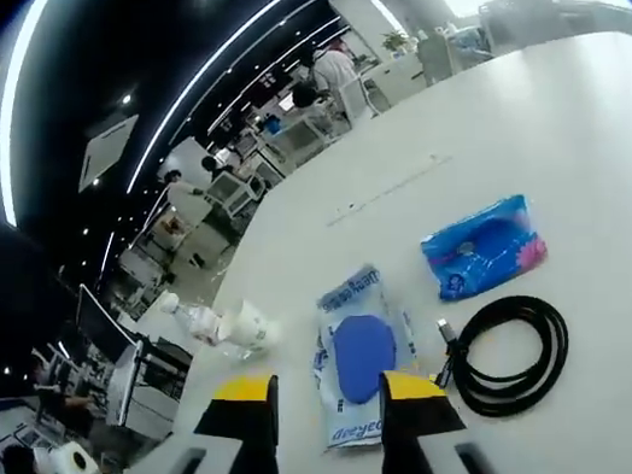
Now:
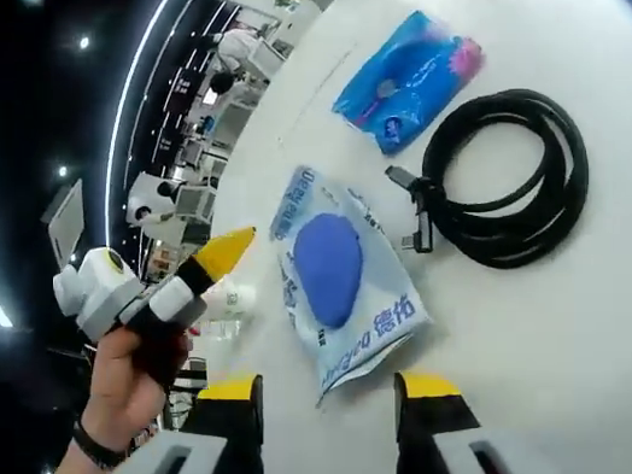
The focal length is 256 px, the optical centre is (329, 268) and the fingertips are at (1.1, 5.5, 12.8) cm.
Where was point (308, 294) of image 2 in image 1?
[338, 370]
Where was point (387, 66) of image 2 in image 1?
[476, 231]
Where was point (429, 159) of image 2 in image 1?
[469, 328]
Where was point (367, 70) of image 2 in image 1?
[461, 229]
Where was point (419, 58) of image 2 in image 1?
[501, 234]
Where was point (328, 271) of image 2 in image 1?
[362, 362]
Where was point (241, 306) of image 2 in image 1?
[265, 343]
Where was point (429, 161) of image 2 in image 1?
[468, 329]
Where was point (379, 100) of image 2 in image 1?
[455, 254]
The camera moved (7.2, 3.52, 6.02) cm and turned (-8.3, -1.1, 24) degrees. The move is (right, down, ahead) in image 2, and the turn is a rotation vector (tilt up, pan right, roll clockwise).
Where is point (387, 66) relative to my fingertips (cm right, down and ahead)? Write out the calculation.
Same point in image 1: (476, 231)
Lens distortion: too large to triangulate
Depth by eye ≈ 15.1 cm
Right of the camera ≈ 4.6 cm
Down from the camera ≈ -15.9 cm
From the fingertips = (right, down, depth) - fingertips = (4.6, -15.9, 15.1) - (1.1, 5.5, 12.8) = (3.5, -21.4, 2.3) cm
Between the fingers? no
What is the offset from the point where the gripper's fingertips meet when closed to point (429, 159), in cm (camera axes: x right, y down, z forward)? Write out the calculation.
Same point in image 1: (469, 328)
Lens distortion: too large to triangulate
Depth by eye ≈ 13.9 cm
Right of the camera ≈ 6.2 cm
Down from the camera ≈ -6.7 cm
From the fingertips = (right, down, depth) - fingertips = (6.2, -6.7, 13.9) - (1.1, 5.5, 12.8) = (5.1, -12.2, 1.1) cm
Between the fingers? no
